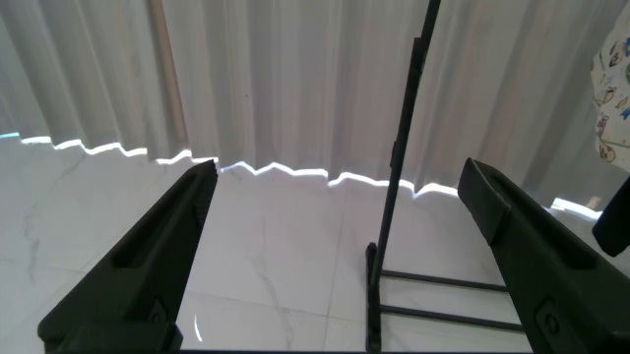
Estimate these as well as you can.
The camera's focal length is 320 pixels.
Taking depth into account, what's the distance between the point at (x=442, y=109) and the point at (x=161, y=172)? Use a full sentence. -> The direct distance between the point at (x=442, y=109) and the point at (x=161, y=172) works out to 1.29m.
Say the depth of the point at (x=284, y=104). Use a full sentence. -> The depth at the point at (x=284, y=104) is 1.44m.
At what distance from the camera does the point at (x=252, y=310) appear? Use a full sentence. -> The picture puts the point at (x=252, y=310) at a depth of 0.91m.
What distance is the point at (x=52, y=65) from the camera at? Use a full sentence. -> The depth at the point at (x=52, y=65) is 1.48m.
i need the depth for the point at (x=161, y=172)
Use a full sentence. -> Looking through the camera, the point at (x=161, y=172) is about 1.48m away.
